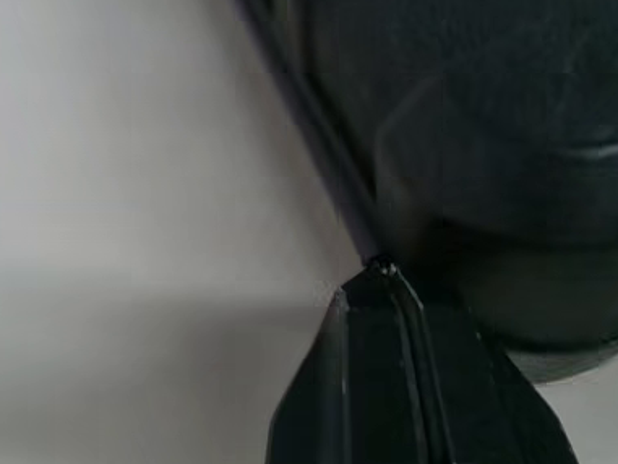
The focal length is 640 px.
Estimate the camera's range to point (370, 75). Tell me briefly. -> 0.089 m.
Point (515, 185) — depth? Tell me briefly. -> Somewhere near 0.069 m.
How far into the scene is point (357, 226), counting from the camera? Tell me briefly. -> It's roughly 0.099 m from the lens.
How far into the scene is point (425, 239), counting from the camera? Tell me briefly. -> Approximately 0.081 m.
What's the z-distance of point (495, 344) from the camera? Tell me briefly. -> That's 0.071 m.
